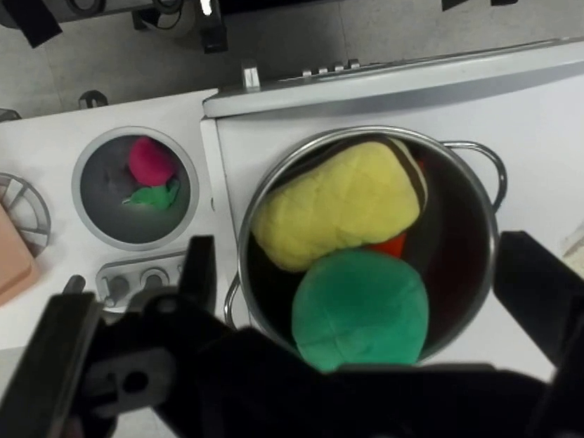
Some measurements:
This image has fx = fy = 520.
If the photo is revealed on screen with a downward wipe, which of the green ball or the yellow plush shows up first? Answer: the yellow plush
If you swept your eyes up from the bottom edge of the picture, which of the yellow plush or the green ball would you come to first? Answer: the green ball
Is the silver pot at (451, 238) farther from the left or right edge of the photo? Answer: left
